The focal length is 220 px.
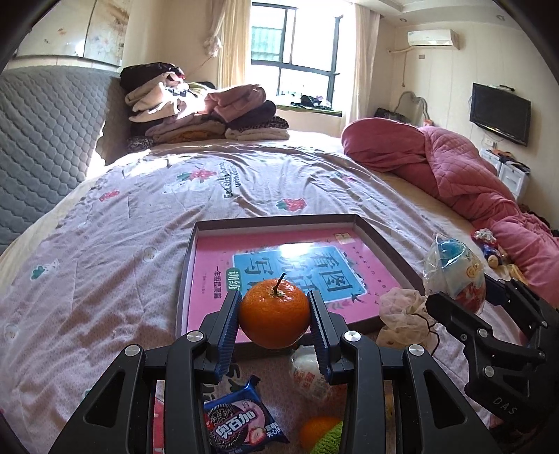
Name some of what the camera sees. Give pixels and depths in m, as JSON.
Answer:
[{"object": "cookie packet", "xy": [238, 421], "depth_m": 0.118}, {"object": "shallow box", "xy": [382, 243], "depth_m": 0.333}, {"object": "tangerine", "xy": [274, 314], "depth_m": 0.098}]

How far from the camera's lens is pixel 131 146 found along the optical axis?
3.107ft

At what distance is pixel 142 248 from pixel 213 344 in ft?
0.983

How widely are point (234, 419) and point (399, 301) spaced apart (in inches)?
7.28

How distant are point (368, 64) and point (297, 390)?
3.456m

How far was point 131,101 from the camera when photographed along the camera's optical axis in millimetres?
883

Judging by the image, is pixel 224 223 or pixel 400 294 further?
pixel 224 223

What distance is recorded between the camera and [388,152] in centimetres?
76.7

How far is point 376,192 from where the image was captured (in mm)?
588

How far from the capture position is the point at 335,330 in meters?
0.084

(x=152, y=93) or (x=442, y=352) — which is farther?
(x=152, y=93)

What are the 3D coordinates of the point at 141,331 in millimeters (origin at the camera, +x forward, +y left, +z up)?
(194, 153, -104)

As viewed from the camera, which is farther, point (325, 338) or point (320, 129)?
point (320, 129)

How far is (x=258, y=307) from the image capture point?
10.1cm

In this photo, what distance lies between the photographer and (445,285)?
0.354 feet

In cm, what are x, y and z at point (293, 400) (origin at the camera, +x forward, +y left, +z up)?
(15.3, -1.6, -14.3)

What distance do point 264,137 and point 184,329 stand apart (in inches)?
45.64

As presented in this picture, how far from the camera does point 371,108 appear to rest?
255.2cm
